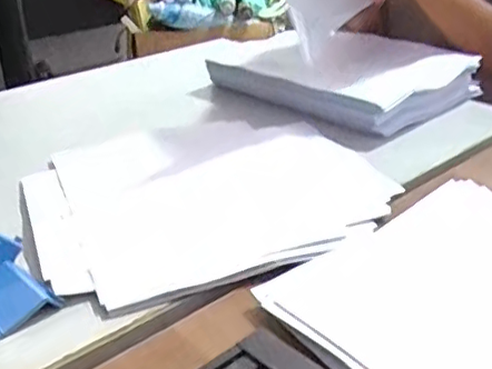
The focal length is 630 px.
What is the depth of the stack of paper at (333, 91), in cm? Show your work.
Endpoints: (207, 59), (463, 102)
Real size ≈ 36.8 cm
Size in the image = sqrt((463 - 207)^2 + (102 - 59)^2) = 260 px
Depth = focal length * real size / size in the image = 630 * 36.8 / 260 = 89.2 cm
